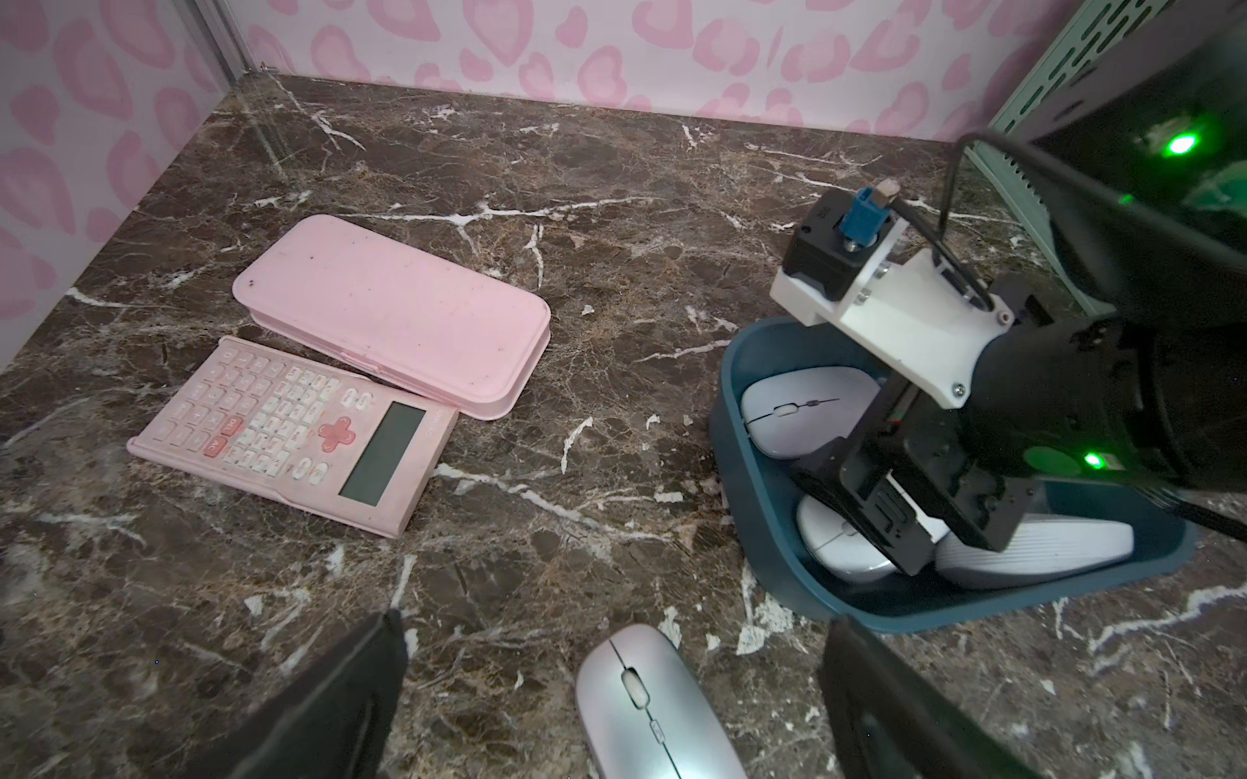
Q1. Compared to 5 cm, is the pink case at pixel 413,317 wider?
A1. yes

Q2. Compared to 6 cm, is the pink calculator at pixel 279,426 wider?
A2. yes

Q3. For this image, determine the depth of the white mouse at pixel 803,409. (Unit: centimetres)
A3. 28.6 cm

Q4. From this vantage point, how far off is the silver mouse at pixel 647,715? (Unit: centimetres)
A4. 19.8 cm

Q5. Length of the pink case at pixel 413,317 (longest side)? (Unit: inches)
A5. 8.0 in

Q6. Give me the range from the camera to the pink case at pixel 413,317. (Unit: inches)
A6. 11.3 in

